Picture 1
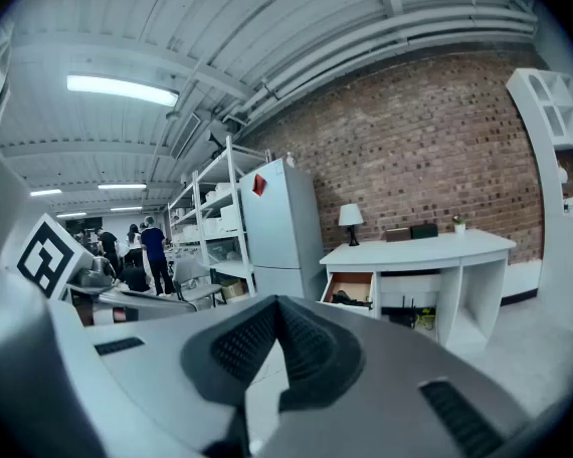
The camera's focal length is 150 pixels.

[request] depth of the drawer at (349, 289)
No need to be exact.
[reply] about 3 feet
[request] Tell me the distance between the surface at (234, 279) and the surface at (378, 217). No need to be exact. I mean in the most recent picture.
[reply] about 6 feet
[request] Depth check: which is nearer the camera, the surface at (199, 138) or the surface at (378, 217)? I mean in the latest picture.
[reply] the surface at (378, 217)
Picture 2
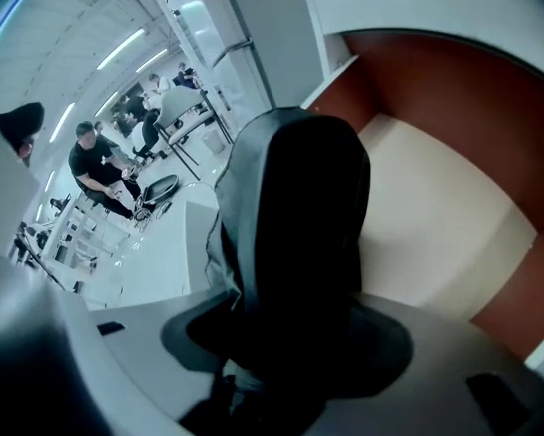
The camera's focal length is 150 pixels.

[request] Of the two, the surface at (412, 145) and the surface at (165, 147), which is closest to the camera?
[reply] the surface at (412, 145)
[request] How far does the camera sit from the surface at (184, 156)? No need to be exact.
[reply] about 6 feet
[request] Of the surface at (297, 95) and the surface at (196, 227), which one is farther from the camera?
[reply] the surface at (297, 95)
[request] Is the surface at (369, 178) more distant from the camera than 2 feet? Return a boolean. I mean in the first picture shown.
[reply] true
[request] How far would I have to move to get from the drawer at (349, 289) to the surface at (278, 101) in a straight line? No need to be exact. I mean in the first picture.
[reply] about 7 feet
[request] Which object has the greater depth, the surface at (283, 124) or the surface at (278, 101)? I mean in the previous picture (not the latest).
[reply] the surface at (283, 124)
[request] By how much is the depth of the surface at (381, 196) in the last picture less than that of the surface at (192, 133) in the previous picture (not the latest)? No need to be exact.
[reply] 5 feet
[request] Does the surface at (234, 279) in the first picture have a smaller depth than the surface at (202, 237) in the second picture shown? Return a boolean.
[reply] false
